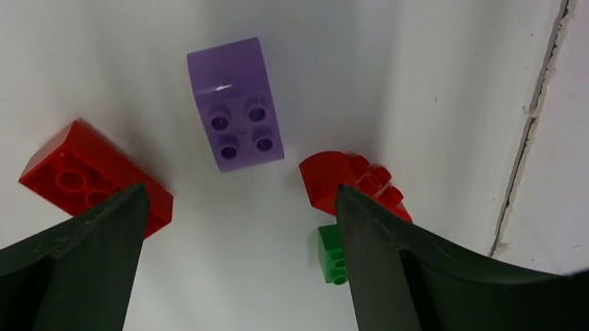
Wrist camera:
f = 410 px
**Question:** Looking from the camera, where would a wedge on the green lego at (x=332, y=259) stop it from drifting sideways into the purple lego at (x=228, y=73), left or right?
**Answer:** left

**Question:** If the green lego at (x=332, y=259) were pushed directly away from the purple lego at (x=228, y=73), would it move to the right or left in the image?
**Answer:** right

